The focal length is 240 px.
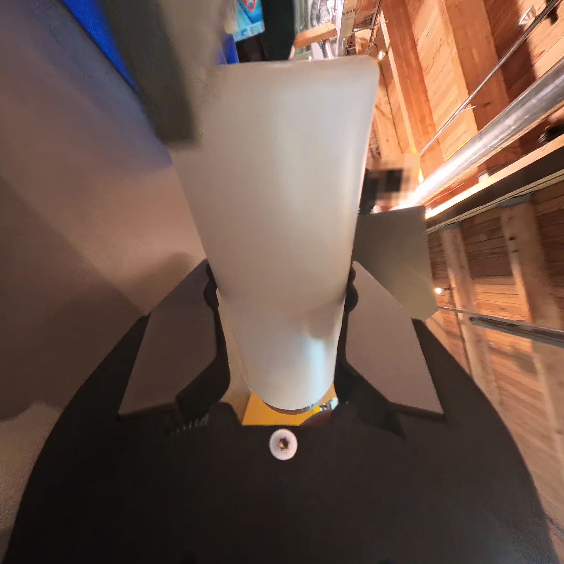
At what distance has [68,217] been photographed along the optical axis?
0.143 meters

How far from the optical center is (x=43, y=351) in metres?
0.115

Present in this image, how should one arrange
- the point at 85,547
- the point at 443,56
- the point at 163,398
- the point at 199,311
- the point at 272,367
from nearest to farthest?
the point at 85,547, the point at 163,398, the point at 199,311, the point at 272,367, the point at 443,56

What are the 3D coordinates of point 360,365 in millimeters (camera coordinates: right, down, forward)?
(23, 25, 71)

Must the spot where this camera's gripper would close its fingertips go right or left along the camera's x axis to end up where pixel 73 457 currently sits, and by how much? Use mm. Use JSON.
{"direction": "left", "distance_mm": 44}

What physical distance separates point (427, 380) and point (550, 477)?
532.2 cm

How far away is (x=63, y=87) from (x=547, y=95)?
2604 millimetres

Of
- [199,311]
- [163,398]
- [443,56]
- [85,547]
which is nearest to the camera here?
[85,547]

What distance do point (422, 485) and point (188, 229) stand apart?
0.310 m

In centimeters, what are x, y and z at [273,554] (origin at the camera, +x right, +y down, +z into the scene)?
(-0.1, 4.2, 3.7)

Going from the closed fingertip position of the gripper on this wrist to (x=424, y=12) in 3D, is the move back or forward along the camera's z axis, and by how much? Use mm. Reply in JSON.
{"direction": "forward", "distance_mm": 3379}

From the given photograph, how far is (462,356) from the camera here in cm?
460.6

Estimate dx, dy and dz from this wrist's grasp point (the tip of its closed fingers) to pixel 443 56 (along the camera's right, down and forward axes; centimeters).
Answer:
(229.1, -318.1, 320.6)

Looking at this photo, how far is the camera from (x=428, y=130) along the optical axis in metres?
3.869

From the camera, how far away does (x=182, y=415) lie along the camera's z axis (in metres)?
0.063

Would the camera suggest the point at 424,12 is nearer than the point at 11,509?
No

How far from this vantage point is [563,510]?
3044 millimetres

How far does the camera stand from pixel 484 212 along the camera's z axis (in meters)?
3.259

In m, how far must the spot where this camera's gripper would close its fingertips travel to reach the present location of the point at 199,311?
0.074

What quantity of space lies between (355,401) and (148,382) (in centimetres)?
6.0

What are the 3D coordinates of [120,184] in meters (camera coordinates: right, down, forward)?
(-0.133, -0.081, 0.195)

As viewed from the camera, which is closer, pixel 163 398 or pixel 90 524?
pixel 90 524

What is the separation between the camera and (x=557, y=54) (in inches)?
82.38

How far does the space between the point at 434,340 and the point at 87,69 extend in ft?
0.986

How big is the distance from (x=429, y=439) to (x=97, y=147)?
25.4cm

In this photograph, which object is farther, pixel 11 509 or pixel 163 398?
pixel 11 509

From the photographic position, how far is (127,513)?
41 mm
